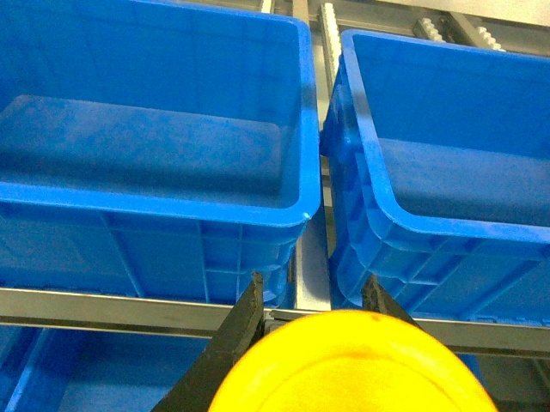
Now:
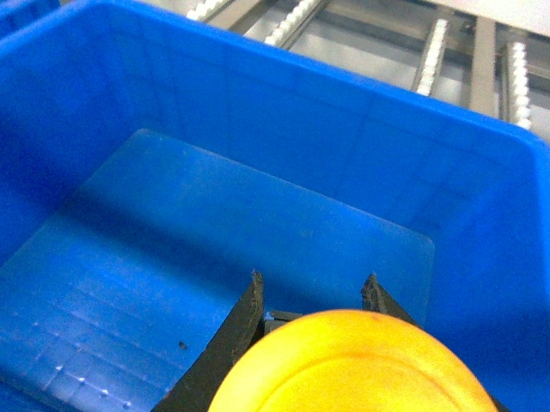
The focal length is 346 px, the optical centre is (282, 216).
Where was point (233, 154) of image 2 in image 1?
[109, 99]
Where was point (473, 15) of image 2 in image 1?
out of view
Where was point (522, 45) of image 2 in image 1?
[330, 3]
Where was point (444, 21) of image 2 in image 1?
[269, 0]
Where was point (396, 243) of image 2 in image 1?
[251, 132]
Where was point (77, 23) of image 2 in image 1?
out of view
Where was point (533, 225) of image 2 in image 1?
[299, 61]
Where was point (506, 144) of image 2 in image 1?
[283, 29]
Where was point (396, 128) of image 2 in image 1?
[215, 35]
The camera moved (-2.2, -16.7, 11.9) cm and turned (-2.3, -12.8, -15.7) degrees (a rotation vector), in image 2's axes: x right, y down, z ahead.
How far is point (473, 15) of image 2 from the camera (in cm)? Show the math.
Same point in image 1: out of view, so can't triangulate
Depth ≈ 75.7 cm
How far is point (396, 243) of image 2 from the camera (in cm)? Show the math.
Same point in image 1: (251, 132)
Lens distortion: small
Without the rotation = (251, 132) rotated by (2.3, 12.8, 15.7) degrees = (354, 121)
Parallax in y = 121 − 243 = -122 px
Pixels from centre = 121 − 216 = -95 px
Depth = (focal length × move down − pixels from centre × move ahead) / parallax = (346 × (-16.7) − (-95) × 11.9) / (-122) = (-5778.2 − (-1130.5)) / (-122) = -4647.7 / (-122) = 38.1 cm
